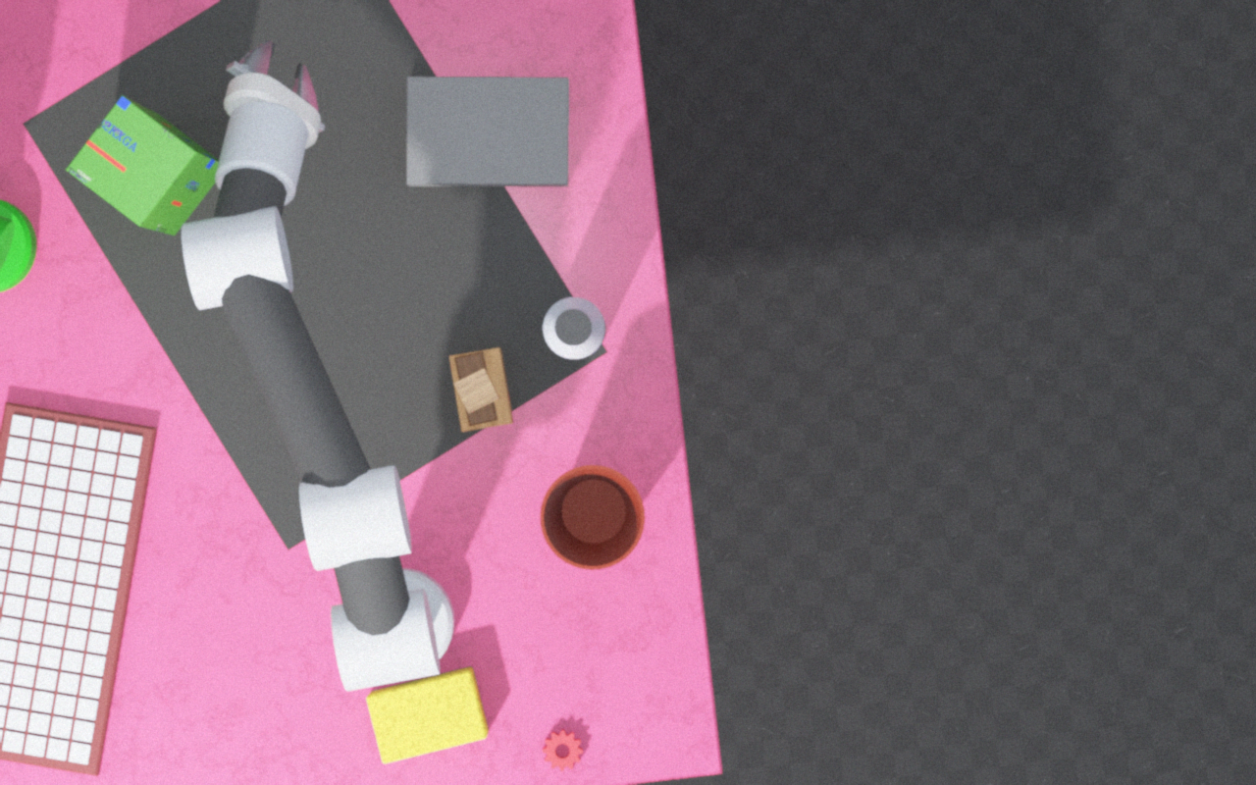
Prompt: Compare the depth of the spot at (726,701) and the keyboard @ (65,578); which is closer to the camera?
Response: Closer: the keyboard @ (65,578)

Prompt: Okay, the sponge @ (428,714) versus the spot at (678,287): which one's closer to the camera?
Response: The sponge @ (428,714), I think.

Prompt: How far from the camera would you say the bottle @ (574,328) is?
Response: Estimated at 2.60 m.

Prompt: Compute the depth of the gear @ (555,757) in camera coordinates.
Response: The depth is 2.75 m.

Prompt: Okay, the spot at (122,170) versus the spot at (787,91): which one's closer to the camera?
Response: The spot at (122,170) is nearer.

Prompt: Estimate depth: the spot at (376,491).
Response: 2.48 m, roughly.

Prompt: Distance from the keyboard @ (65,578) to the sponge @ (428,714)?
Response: roughly 0.33 m

